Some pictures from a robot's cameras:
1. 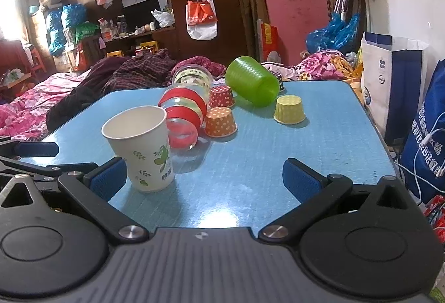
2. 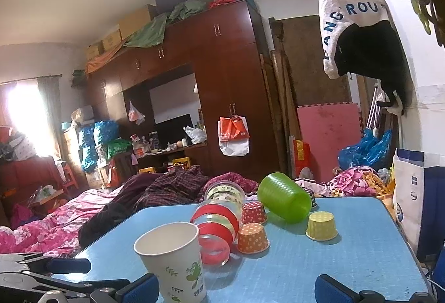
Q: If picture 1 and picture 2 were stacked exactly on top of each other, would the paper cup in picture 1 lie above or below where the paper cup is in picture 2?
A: Above.
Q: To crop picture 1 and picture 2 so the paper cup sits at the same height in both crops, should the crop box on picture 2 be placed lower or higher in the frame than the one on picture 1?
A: Lower.
